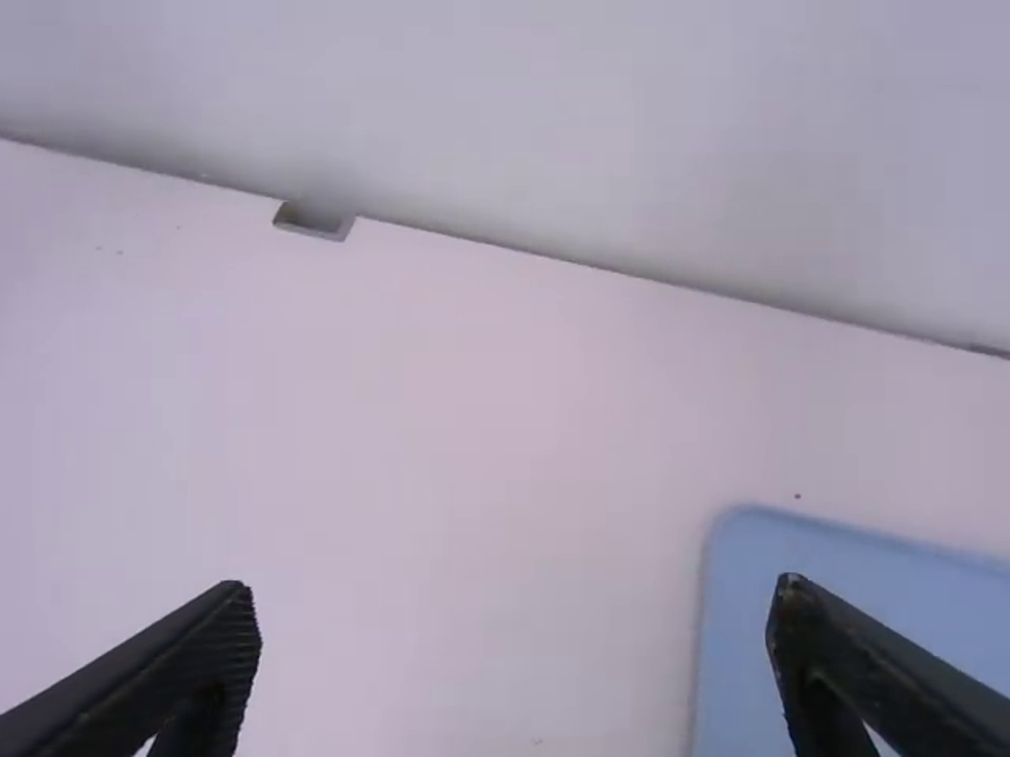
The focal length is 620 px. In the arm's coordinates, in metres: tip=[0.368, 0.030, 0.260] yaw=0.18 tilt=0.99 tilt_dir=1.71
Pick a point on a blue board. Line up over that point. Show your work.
Blue board: pixel (941, 598)
Where the gripper would land: (480, 715)
Gap right in the picture: about 0.297 m
Gap up in the picture: about 0.067 m
Picture right, in the arm's axes = (cos(yaw), sin(yaw)) = (cos(0.18), sin(0.18)) = (0.984, 0.179)
Picture up, in the arm's axes = (-sin(yaw), cos(yaw)) = (-0.179, 0.984)
Move = gap right * picture right + gap up * picture up = 0.297 * (0.984, 0.179) + 0.067 * (-0.179, 0.984) = (0.280, 0.119) m
Target = tip + move = (0.368, 0.030) + (0.280, 0.119) = (0.648, 0.149) m
Length of the move = sqrt(0.280^2 + 0.119^2) = 0.304 m
Lined up already (within 0.02 m)? 0.304 >= 0.02, so no
